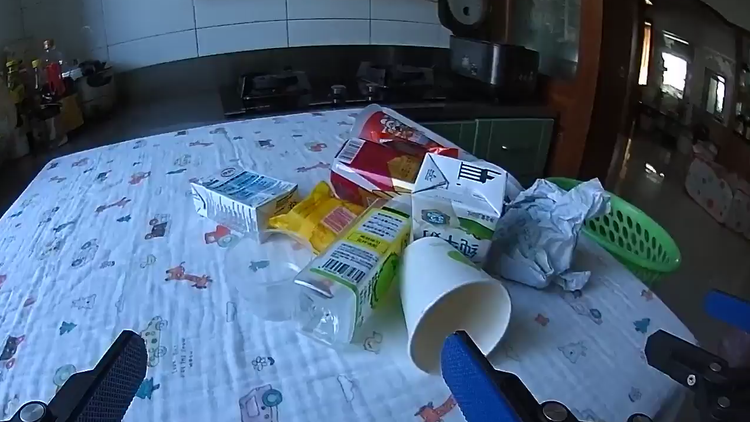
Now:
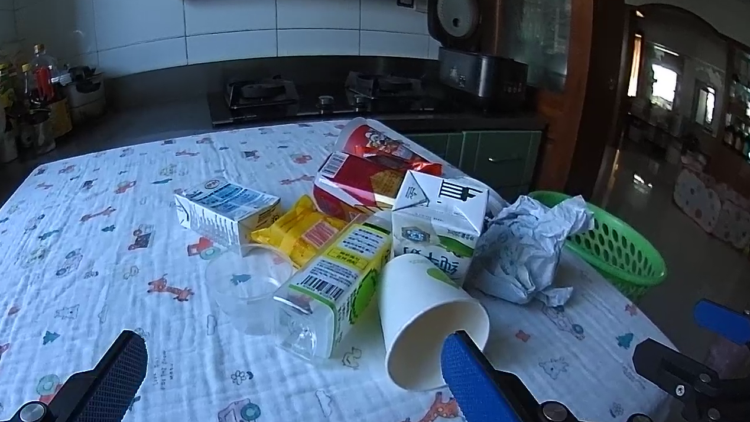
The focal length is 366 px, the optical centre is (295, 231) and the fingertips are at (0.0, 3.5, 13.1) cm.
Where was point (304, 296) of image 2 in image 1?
[326, 279]
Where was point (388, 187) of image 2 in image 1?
[405, 172]
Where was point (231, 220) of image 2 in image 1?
[249, 207]
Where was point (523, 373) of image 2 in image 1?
[542, 358]
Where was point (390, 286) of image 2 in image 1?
[411, 269]
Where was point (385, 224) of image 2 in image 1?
[404, 208]
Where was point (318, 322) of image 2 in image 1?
[340, 305]
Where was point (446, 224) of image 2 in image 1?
[466, 206]
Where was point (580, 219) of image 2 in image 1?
[596, 203]
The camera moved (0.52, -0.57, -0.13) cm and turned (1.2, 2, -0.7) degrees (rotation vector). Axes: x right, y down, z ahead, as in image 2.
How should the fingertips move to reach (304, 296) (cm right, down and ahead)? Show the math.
In image 1: (326, 279)
Lens distortion: small
Corrected for the turn = (326, 279) rotated by (-1.2, -2, 0.7) degrees = (313, 287)
Disparity in x = 313 - 304 = 9 px, too small to triangulate
Depth by eye ≈ 23.4 cm
Right of the camera = (x - centre x) × depth / focal length = (304 - 295) × 23.4 / 366 = 0.6 cm
Down from the camera = (y - centre y) × depth / focal length = (296 - 231) × 23.4 / 366 = 4.2 cm
Offset = (right, down, depth) - fingertips = (0.6, 4.2, 23.4) - (0.0, 3.5, 13.1) = (0.6, 0.7, 10.3) cm
Would closing now pinch that exact spot? no
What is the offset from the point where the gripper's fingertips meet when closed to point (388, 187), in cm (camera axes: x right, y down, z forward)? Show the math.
In image 1: (405, 172)
Lens distortion: small
Corrected for the turn = (405, 172) rotated by (-1.2, -2, 0.7) degrees = (392, 182)
Disparity in y = 182 - 187 = -5 px, too small to triangulate
Depth by eye ≈ 35.6 cm
Right of the camera ≈ 9.3 cm
Down from the camera ≈ -4.4 cm
Offset = (right, down, depth) - fingertips = (9.3, -4.4, 35.6) - (0.0, 3.5, 13.1) = (9.3, -7.9, 22.5) cm
Would closing now pinch that exact spot? no
